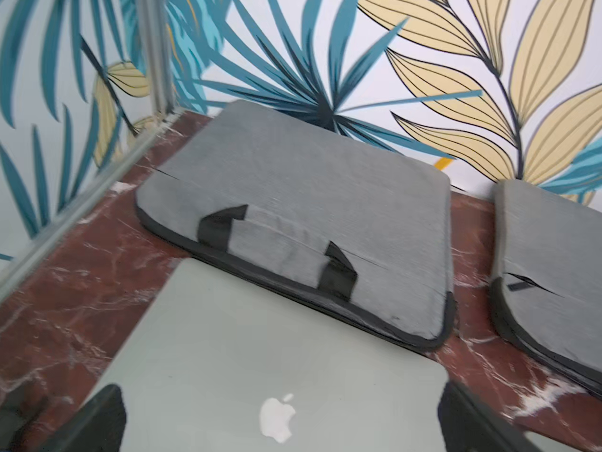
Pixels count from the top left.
Should the hand be moved left or right to match up with the black strap at (x=337, y=276)? Reply in plain English.
The lateral correction needed for the black strap at (x=337, y=276) is to the right.
Should the hand be moved left or right to match up with the grey fabric laptop bag at (x=303, y=209)? Reply in plain English.
The lateral correction needed for the grey fabric laptop bag at (x=303, y=209) is to the right.
Determine the displacement, expressed in the gripper frame, that brings the fingertips to the silver laptop at (x=274, y=405). A rough figure will do. Reply in plain English.
From the current fingertip position, the silver laptop at (x=274, y=405) is reached by moving 6mm left, 183mm down and 119mm forward.
Along the line the hand is pointing, how far ahead of the fingertips does the grey fabric laptop bag at (x=303, y=209) lie? A rough figure will do. Reply in plain English.
The gripper's remaining advance to be level with the grey fabric laptop bag at (x=303, y=209) is 317mm.
Ignoring left-right and up-down, how far ahead of the fingers along the tool axis is the black strap at (x=337, y=276)? A rough figure will do. Reply in plain English.
Projected onto the approach axis, the distance from the fingertips to the black strap at (x=337, y=276) comes to 219mm.
